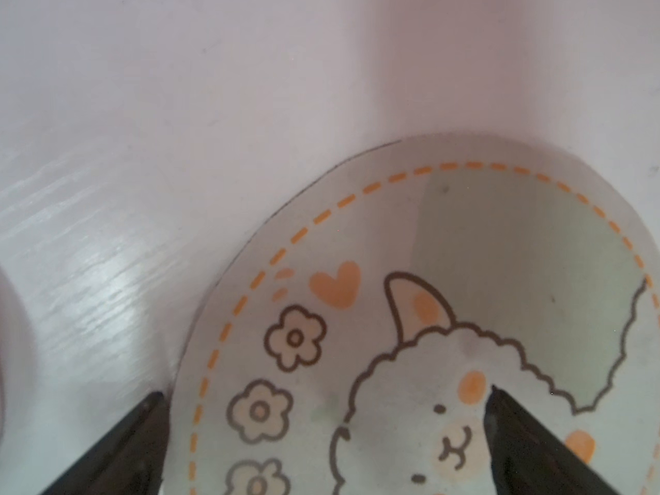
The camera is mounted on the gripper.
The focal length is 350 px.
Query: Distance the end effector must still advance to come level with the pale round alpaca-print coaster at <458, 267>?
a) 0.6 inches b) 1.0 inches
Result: b
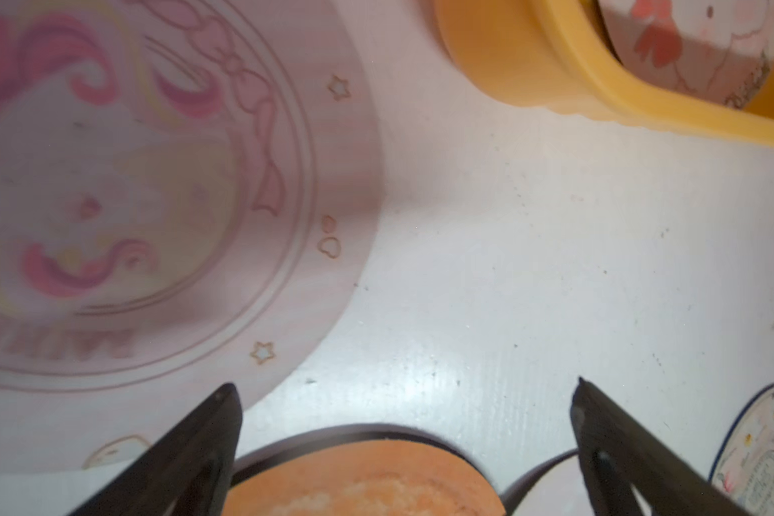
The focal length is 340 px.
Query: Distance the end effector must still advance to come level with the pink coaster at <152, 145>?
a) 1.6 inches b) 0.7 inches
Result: a
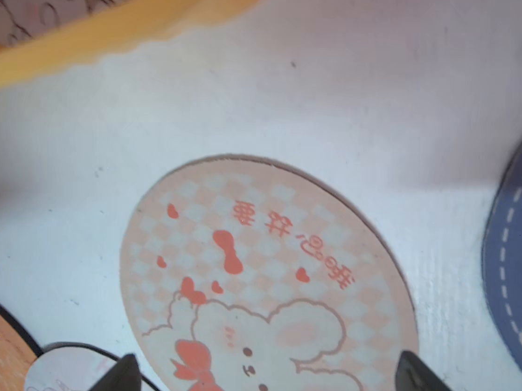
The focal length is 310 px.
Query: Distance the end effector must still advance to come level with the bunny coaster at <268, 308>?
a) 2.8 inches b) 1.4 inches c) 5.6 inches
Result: a
